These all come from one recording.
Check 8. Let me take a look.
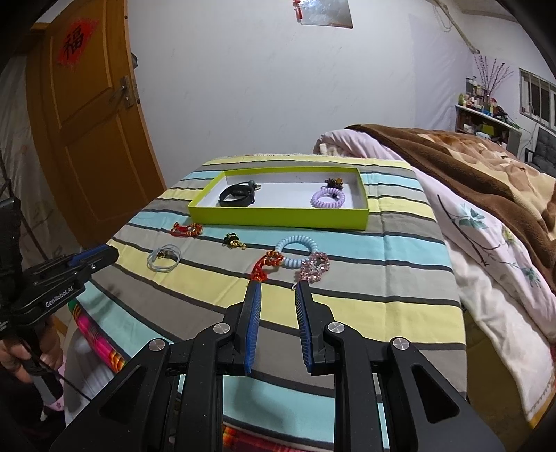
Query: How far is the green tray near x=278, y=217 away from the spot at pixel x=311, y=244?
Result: 6.2 centimetres
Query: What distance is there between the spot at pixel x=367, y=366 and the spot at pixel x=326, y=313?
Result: 3.6 centimetres
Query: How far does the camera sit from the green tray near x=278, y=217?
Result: 29.6 centimetres
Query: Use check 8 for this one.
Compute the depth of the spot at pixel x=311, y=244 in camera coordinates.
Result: 26.6 centimetres
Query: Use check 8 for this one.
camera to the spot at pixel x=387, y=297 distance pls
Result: 19.4 centimetres
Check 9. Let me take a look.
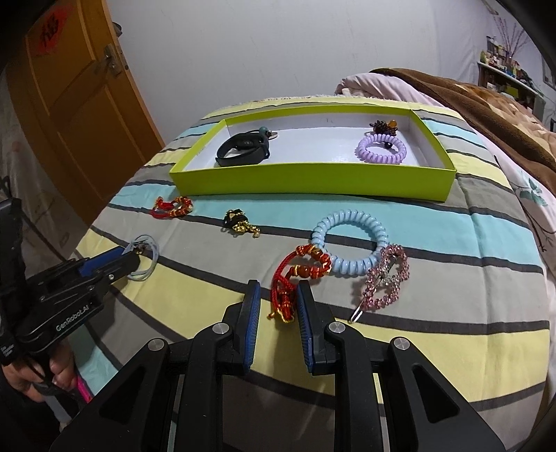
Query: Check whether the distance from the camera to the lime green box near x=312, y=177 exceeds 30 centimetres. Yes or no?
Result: No
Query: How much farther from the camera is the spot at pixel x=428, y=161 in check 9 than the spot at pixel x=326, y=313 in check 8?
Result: 8.7 centimetres
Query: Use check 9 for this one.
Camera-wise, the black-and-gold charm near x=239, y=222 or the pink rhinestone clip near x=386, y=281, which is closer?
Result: The pink rhinestone clip
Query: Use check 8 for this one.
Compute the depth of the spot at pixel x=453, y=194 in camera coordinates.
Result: 39.3 centimetres
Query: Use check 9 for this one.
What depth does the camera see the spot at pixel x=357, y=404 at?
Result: 3.9 centimetres
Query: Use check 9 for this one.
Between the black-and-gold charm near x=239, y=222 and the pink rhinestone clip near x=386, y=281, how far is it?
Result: 11.7 centimetres
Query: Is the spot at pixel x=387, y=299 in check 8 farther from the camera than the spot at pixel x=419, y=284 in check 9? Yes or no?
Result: Yes
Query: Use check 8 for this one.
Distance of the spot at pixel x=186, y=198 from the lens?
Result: 43.5 centimetres
